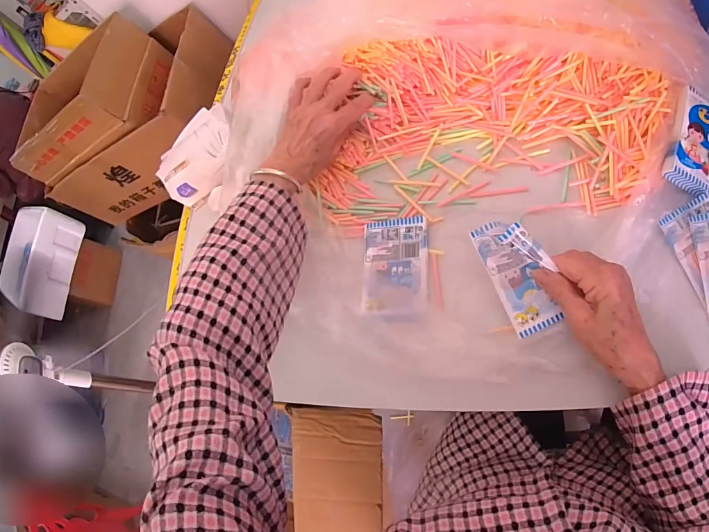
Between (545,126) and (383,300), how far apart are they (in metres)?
0.25

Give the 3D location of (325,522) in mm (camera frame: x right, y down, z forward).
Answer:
(-53, 349, 510)

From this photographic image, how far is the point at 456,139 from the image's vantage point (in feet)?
1.45

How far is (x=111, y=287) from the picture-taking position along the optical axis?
168.3 cm

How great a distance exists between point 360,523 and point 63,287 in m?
1.51

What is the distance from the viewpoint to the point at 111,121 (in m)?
0.72

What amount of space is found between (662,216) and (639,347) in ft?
0.46

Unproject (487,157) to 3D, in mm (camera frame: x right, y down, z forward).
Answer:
(136, -115, 422)

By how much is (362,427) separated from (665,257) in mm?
422

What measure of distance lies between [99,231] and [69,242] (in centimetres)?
27.3

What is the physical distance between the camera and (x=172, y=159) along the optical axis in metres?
0.54

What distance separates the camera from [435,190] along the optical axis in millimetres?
440

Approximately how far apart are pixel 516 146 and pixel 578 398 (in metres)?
0.26

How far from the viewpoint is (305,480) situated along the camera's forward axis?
532 mm

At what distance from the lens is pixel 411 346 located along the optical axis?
0.37m

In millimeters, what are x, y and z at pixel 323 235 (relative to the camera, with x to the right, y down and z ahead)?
(-35, -34, 475)

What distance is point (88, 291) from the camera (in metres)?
1.55

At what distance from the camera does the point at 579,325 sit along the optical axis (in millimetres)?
285
